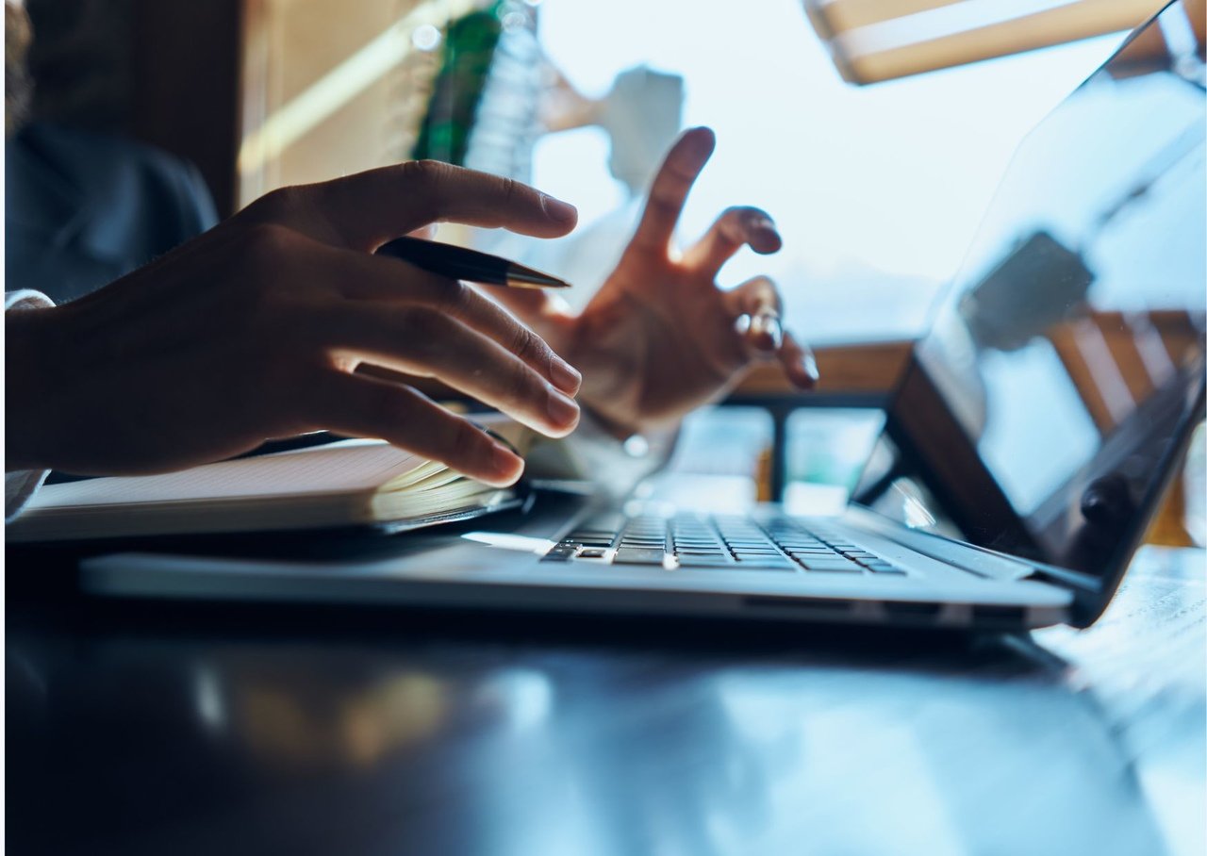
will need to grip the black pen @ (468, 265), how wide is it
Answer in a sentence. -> Edge to edge, the black pen @ (468, 265) spans 0.9 cm.
